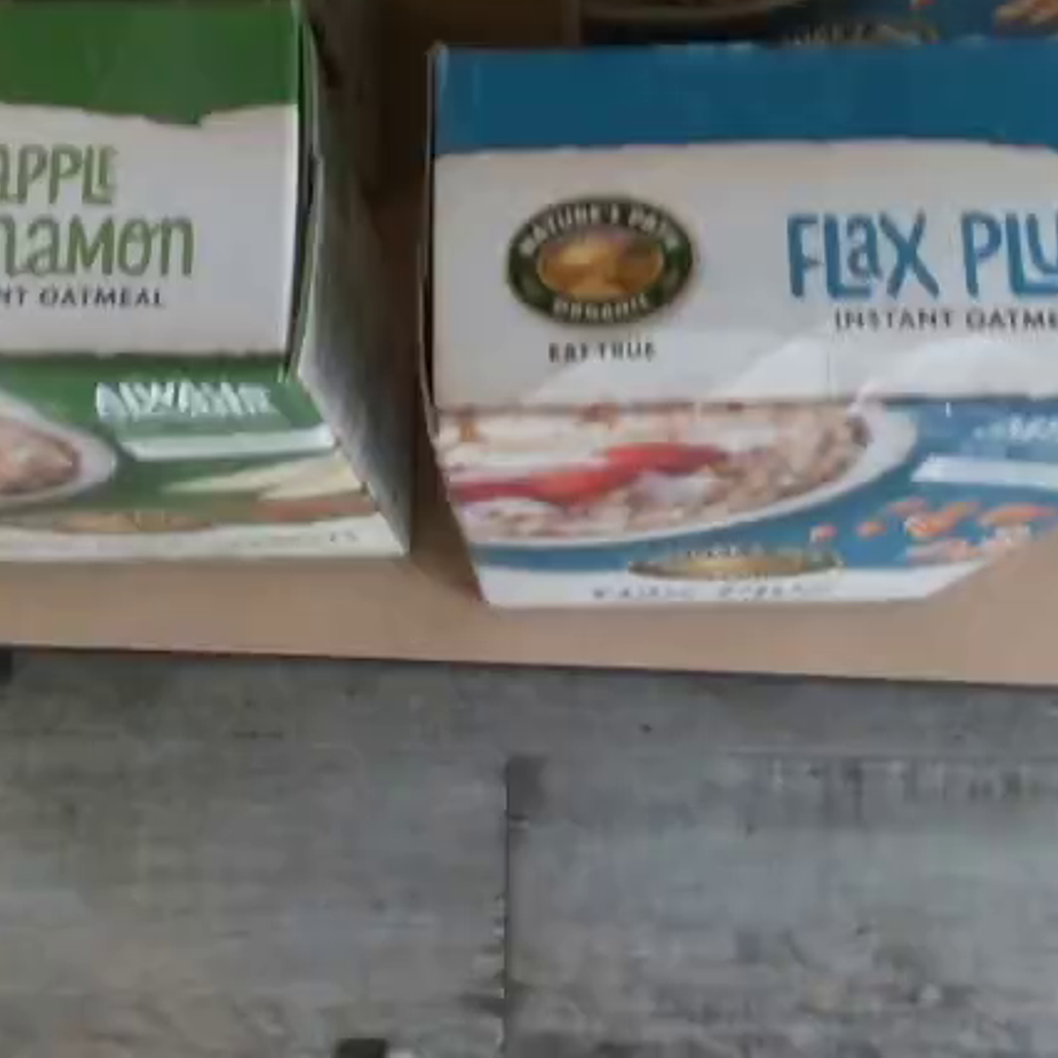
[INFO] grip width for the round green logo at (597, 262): 29 mm
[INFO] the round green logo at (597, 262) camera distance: 235 mm
